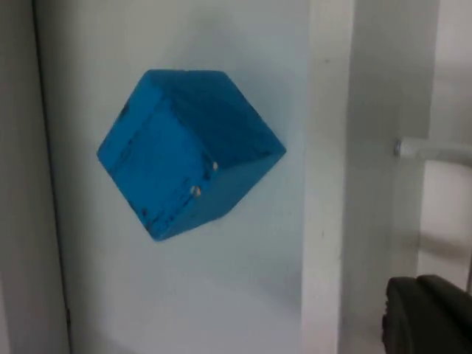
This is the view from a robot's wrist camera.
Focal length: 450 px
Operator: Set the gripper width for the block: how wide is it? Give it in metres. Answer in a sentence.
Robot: Side to side, the width of the block is about 0.071 m.
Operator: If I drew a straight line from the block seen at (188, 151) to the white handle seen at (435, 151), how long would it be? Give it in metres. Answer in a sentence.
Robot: The distance from the block to the white handle is 0.088 m.
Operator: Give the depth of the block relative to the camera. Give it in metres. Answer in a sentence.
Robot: The distance from the camera to the block is 0.171 m.
